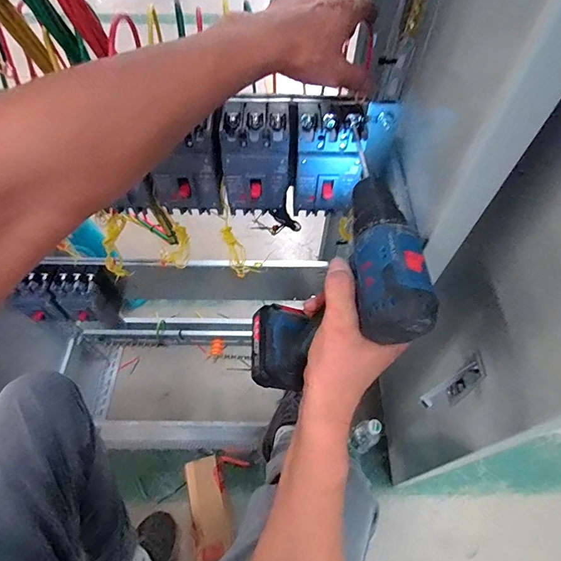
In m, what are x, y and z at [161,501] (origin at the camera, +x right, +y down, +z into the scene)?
(-0.322, 0.593, 1.014)

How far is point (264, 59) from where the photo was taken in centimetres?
31.2

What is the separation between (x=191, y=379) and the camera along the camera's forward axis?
121.9 cm

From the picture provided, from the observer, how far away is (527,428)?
1.149ft

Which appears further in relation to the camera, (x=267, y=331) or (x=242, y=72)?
(x=267, y=331)

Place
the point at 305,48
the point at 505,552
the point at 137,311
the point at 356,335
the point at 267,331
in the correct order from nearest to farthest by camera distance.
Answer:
the point at 356,335 < the point at 305,48 < the point at 267,331 < the point at 505,552 < the point at 137,311

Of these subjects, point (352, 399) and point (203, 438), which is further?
point (203, 438)

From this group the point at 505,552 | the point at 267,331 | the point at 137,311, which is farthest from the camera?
the point at 137,311

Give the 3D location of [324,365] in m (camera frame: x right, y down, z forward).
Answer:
(0.036, 0.069, 0.306)

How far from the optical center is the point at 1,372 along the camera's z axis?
0.786 meters

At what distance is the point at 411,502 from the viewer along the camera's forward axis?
1.046m

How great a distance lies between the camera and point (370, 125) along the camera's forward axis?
451 millimetres

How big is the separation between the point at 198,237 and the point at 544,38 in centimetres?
123.0

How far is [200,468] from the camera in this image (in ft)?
3.288

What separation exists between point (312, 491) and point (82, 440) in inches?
18.66

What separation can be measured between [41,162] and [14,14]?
252 millimetres

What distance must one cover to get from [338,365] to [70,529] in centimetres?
50.5

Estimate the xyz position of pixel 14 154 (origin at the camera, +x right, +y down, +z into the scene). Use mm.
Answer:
(-147, -70, 205)

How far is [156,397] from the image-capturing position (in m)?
1.196

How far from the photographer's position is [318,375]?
308 millimetres

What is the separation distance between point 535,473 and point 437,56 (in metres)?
1.190

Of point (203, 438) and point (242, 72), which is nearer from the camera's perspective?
point (242, 72)

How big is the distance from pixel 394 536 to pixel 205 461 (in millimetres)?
544
